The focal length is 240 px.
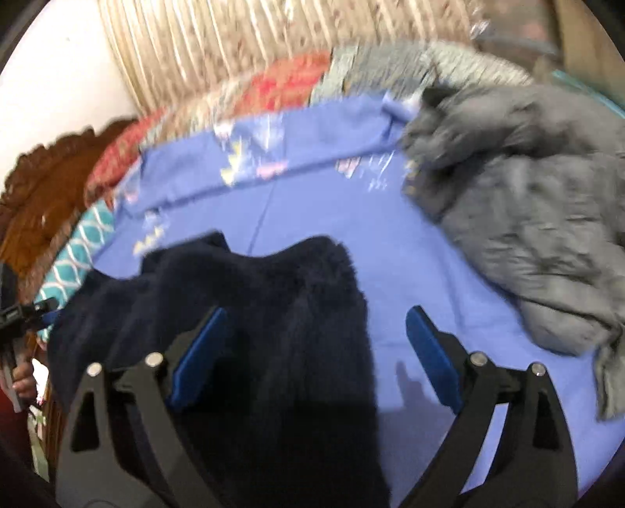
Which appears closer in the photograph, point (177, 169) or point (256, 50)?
point (177, 169)

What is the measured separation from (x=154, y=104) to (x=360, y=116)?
147.7 centimetres

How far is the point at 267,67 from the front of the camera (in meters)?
0.65

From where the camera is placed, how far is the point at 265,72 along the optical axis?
636mm

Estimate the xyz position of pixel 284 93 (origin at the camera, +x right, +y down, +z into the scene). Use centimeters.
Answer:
(-8.9, -44.5, 57.4)

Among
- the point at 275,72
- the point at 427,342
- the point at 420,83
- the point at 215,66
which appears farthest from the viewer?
the point at 215,66

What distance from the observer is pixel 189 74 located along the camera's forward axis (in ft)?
3.23

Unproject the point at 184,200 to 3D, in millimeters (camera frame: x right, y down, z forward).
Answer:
(-342, -133, 556)

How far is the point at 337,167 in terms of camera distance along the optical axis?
467 millimetres

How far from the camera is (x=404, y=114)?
0.43 m

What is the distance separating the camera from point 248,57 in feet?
2.87

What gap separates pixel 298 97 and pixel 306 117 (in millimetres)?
111

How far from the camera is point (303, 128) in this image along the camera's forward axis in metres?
0.50

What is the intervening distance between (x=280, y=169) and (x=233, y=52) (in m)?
0.99

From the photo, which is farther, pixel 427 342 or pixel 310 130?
pixel 310 130

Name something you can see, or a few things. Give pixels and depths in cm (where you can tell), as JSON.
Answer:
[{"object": "grey padded jacket", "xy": [527, 219]}, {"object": "carved wooden headboard", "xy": [39, 195]}, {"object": "curtain", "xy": [234, 43]}, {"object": "patterned quilt", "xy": [289, 82], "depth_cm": 58.9}, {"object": "sheet", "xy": [391, 254]}]

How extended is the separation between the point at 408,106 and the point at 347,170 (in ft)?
0.68

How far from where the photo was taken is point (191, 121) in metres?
0.61
